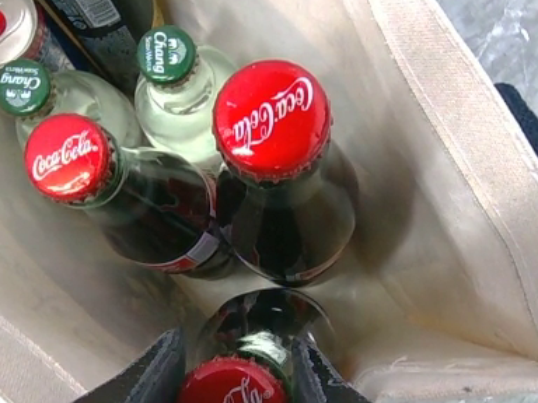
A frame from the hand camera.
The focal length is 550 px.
> How wide is the smaller red cap near (69, 149), so I know how far to open the claw? Answer in a sentence.
To fit around the smaller red cap near (69, 149), the fingers should spread 1.0in.
> Which one's nearer, the bag or the smaller red cap near (69, 149)? Answer in a sentence.
Between the bag and the smaller red cap near (69, 149), the lens is nearest to the smaller red cap.
> the depth at the red-capped cola bottle near (258, 107)? Answer in a sentence.
The camera depth at the red-capped cola bottle near (258, 107) is 4.8in.
> how far the red-capped cola bottle near (258, 107) from the smaller red cap near (69, 149)
Answer in a sentence.
The segment joining the red-capped cola bottle near (258, 107) and the smaller red cap near (69, 149) has a length of 2.8in.
